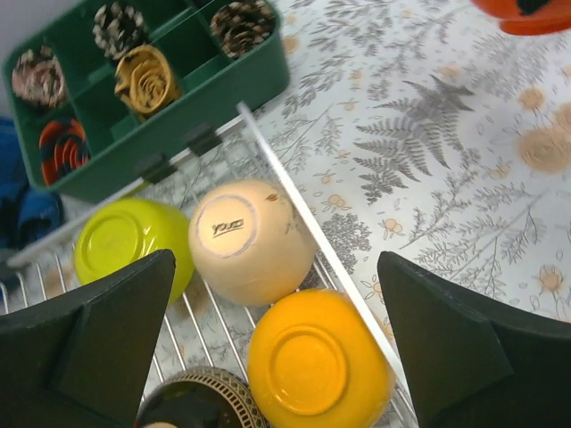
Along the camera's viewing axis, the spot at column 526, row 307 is 28.2 cm out.
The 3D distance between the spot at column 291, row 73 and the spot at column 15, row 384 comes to 40.9 cm.
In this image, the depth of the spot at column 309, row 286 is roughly 33.2 cm.
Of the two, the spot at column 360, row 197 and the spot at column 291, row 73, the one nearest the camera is the spot at column 360, row 197.
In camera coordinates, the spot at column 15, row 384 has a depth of 6.3 cm.
